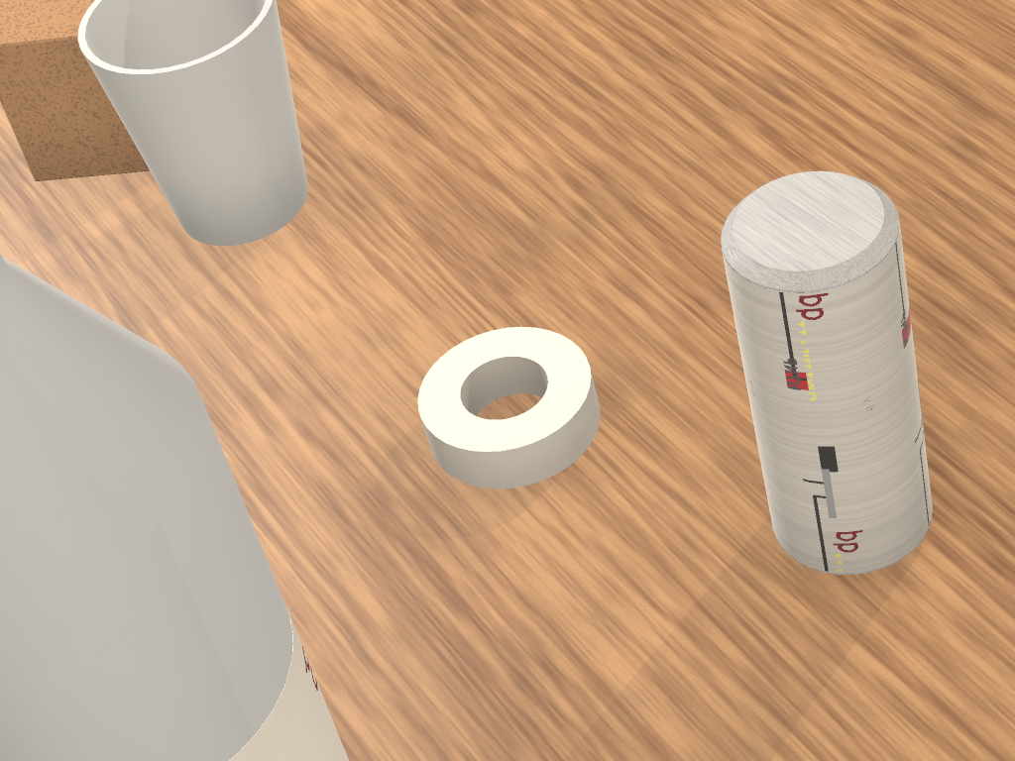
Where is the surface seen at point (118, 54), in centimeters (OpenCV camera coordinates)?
(-15.6, -13.1, 94.9)

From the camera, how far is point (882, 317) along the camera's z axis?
70.3 centimetres

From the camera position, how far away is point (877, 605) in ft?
2.515

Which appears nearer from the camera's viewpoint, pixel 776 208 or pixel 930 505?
pixel 776 208

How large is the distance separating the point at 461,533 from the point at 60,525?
1.065 ft

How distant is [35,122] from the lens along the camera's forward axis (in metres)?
1.003

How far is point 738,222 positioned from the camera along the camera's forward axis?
70.9 centimetres

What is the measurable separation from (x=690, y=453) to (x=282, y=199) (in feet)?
0.738

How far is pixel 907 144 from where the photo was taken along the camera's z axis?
92.9cm

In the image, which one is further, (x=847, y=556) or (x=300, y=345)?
(x=300, y=345)

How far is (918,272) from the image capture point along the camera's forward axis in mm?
875

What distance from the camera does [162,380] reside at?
54.0 cm

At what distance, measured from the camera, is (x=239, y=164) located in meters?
0.936

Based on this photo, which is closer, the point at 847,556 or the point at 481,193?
the point at 847,556

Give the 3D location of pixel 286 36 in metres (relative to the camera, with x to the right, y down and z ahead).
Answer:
(-0.099, -0.155, 1.069)

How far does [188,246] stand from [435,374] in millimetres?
164

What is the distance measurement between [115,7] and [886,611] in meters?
0.400
